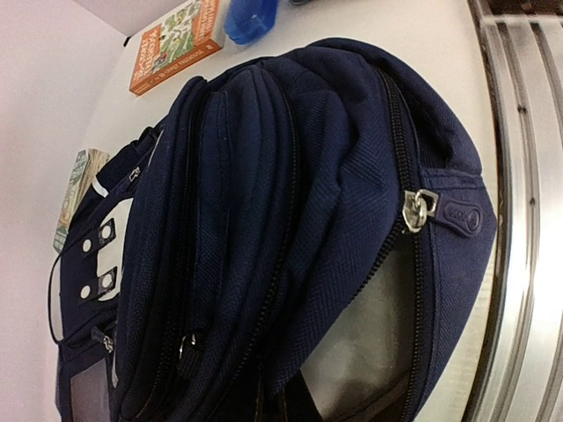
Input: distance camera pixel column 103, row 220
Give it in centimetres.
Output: About 29.3 cm
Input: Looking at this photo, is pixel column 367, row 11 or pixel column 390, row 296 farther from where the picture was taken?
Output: Pixel column 367, row 11
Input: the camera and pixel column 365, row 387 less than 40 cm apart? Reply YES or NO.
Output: YES
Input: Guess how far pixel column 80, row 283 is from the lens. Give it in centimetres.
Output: About 26.9 cm
